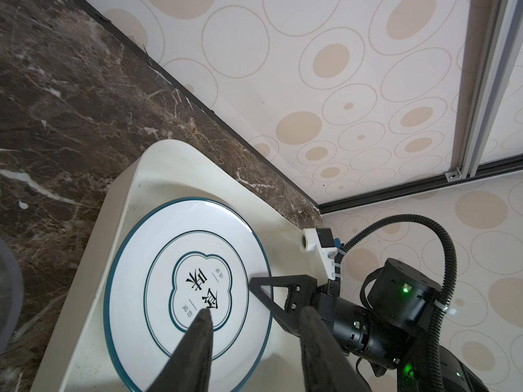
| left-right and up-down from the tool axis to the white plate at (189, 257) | 3.0 in left, 3.5 in down |
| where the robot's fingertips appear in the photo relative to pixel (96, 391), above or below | above |
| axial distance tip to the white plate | 5.6 in |
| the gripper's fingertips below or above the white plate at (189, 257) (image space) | below |
